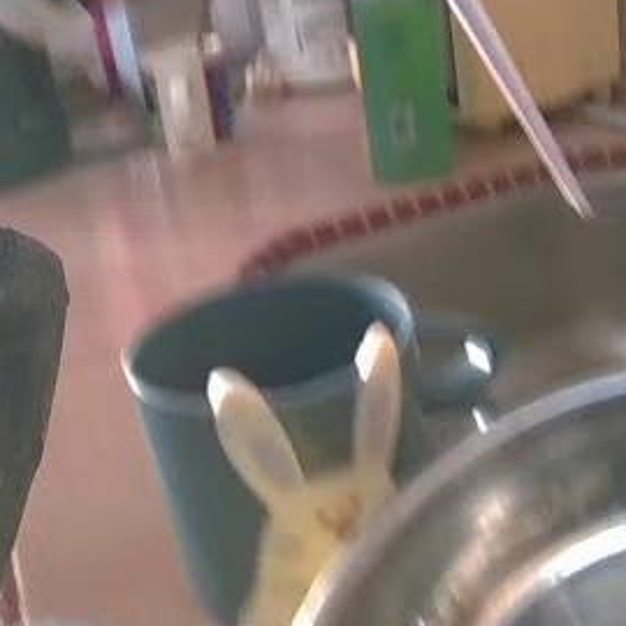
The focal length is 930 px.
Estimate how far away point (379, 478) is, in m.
0.255
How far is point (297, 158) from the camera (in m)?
0.773
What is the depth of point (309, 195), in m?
0.679
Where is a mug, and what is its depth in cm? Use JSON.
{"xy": [226, 550], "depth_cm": 26.1}
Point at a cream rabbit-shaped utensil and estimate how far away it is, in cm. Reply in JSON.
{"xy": [314, 513], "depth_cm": 24.9}
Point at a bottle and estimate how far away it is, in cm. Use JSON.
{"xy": [399, 28], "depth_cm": 62.8}
